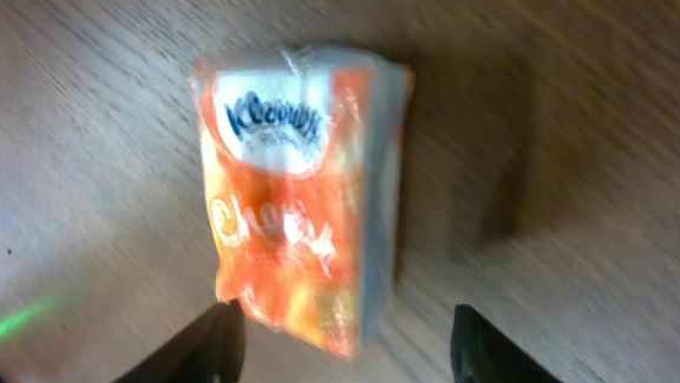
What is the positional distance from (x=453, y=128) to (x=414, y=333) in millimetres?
66

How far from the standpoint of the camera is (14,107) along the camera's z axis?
18.1 centimetres

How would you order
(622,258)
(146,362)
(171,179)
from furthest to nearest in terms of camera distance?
1. (171,179)
2. (622,258)
3. (146,362)

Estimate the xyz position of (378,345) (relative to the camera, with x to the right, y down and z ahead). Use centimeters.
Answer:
(1.3, 5.2, 13.2)

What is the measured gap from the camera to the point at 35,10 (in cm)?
15.4

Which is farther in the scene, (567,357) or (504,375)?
(567,357)

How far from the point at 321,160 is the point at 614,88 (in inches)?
2.56

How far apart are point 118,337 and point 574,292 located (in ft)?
0.701

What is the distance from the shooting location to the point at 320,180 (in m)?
0.088

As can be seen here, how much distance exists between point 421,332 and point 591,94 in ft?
0.267

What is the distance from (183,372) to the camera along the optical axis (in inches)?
2.64

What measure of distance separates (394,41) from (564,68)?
0.040m

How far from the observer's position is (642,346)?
96mm

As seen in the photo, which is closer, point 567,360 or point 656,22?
point 656,22

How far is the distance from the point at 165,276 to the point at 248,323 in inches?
1.81

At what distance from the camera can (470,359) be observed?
3.17 inches

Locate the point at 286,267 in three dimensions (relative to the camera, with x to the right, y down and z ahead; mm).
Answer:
(-14, 20, 100)

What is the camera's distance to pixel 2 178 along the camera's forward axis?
0.207 metres

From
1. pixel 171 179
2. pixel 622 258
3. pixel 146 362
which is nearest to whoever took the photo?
pixel 146 362

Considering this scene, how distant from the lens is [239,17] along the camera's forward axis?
0.379 ft

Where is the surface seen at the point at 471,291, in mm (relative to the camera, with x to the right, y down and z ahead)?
(38, 29, 111)

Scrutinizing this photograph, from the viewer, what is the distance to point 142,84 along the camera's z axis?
5.55 inches
